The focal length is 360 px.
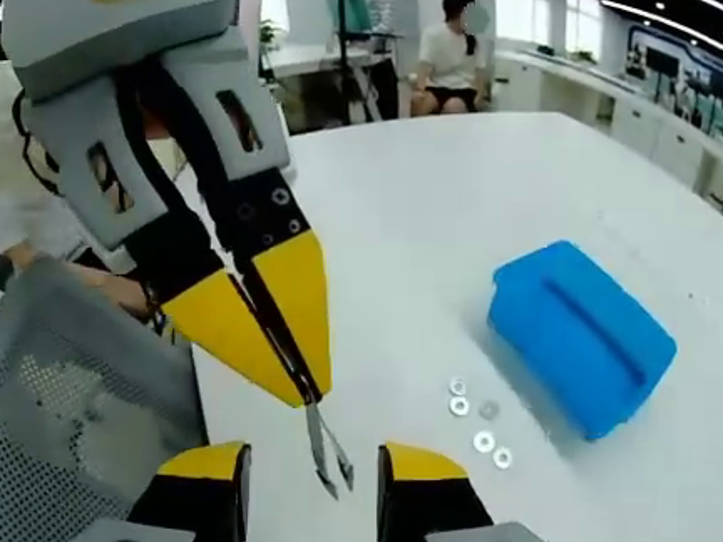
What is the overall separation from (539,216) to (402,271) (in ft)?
0.800

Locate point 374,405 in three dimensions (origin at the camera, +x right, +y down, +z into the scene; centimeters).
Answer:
(1.1, 9.9, 24.8)

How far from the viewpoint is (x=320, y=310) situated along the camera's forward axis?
0.098 m

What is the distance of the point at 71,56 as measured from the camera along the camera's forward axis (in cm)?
5.8

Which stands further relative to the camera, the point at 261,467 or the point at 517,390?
the point at 517,390

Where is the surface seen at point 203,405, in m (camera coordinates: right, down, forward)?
(-0.120, 0.105, 0.240)

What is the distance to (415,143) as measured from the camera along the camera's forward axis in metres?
0.642

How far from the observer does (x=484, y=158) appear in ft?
1.974

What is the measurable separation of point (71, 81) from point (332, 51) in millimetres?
2382

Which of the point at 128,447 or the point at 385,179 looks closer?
the point at 128,447

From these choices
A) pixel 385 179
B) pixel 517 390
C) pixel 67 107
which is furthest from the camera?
pixel 385 179

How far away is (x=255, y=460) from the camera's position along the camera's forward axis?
21.0 cm

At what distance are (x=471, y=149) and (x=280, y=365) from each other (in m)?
0.639

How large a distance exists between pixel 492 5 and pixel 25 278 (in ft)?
15.884

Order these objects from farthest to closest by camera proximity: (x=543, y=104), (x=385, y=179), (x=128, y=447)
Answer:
1. (x=543, y=104)
2. (x=385, y=179)
3. (x=128, y=447)

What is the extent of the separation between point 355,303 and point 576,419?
0.731 feet

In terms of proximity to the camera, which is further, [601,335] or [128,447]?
[601,335]

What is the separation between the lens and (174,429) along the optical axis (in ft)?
0.708

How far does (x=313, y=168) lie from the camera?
1.813 ft

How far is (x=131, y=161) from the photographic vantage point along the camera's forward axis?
0.079m

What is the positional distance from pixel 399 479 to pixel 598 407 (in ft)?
0.692

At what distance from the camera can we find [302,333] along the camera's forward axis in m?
0.095

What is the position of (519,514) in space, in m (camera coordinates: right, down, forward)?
(0.114, 0.160, 0.179)
